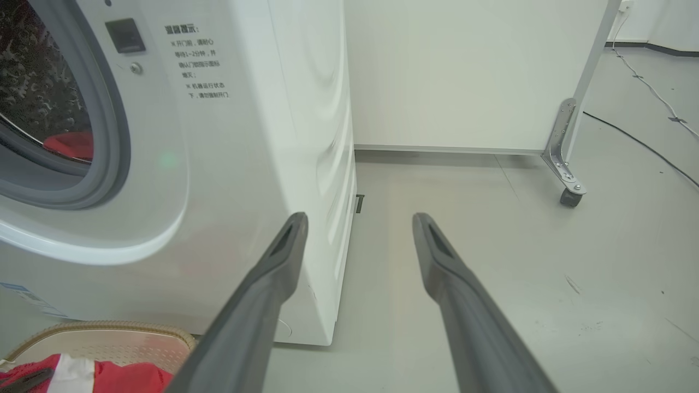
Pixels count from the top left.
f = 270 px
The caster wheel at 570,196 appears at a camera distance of 0.651 meters.
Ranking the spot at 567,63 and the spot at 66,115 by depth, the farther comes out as the spot at 567,63.
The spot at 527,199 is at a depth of 0.703 meters.
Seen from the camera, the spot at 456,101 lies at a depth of 0.706 meters.
